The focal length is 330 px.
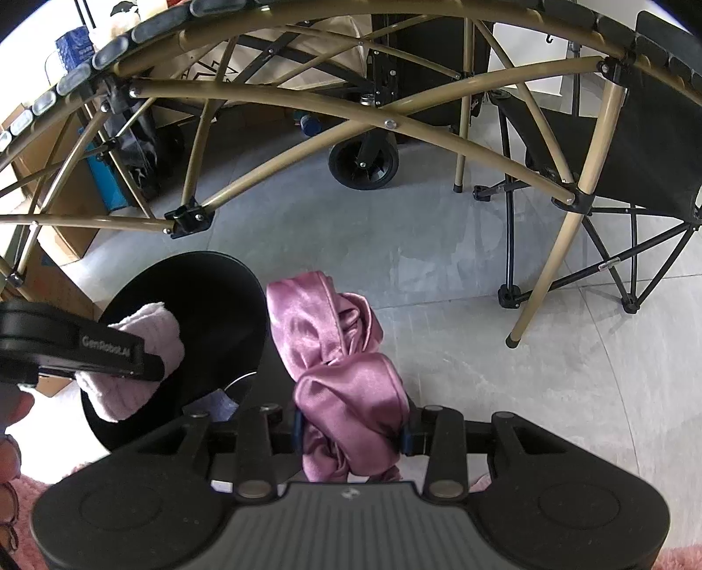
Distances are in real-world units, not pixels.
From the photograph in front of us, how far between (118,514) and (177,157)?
1.306m

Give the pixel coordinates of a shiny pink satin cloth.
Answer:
(338, 351)

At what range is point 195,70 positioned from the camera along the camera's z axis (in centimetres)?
52.3

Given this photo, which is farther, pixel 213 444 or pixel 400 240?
pixel 400 240

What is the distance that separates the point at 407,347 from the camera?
0.535 meters

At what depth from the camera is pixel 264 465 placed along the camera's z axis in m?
0.063

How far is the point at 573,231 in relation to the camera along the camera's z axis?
29.1cm

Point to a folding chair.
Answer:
(623,145)

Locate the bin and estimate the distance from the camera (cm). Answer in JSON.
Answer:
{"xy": [211, 285], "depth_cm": 34.3}

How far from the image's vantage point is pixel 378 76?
0.543 m

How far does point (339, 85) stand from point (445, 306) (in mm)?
550

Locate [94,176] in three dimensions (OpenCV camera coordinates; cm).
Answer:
(-88.1, -47.6, 77.0)

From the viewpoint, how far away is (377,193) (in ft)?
2.488

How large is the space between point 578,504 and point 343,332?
10.9 cm

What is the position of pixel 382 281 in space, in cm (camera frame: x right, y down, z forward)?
(5.5, -6.5, 61.3)

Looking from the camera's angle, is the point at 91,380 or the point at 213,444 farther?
the point at 91,380

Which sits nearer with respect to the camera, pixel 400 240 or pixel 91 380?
pixel 91 380

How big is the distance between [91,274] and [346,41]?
919 mm

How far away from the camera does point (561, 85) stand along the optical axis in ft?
3.111

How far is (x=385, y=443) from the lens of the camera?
0.329 ft
